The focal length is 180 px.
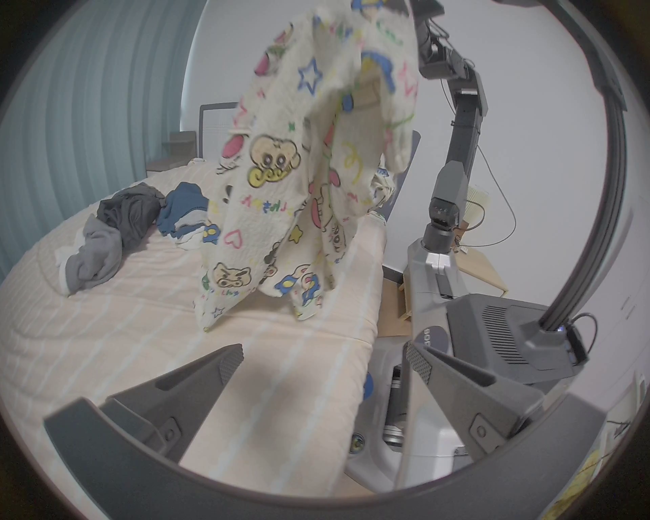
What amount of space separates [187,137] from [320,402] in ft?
5.859

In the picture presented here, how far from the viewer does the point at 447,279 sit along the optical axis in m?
0.369

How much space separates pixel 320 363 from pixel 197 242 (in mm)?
438

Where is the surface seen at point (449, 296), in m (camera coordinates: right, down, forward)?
(0.272, 0.081, 0.325)

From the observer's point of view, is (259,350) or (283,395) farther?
(259,350)

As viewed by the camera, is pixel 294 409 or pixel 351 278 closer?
pixel 294 409

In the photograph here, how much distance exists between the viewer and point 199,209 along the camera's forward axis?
1.544 feet

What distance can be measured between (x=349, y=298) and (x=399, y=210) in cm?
80.2

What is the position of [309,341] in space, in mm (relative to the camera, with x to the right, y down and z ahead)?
(-26, 152, 303)

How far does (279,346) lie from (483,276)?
0.855 m

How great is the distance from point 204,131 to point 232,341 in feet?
4.872

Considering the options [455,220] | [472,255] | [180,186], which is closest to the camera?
[455,220]

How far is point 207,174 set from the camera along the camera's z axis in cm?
68.0

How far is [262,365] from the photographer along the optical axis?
251 millimetres

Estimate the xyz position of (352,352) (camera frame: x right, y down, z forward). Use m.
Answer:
(0.055, 0.178, 0.305)

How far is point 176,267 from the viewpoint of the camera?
34.9 cm

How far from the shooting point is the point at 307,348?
0.292 m

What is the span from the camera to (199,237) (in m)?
0.428

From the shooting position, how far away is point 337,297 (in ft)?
1.314

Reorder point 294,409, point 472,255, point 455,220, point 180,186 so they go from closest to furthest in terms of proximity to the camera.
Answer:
point 294,409 → point 455,220 → point 180,186 → point 472,255

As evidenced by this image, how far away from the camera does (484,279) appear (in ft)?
1.942

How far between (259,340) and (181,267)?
0.273 metres

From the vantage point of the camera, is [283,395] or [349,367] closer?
[283,395]
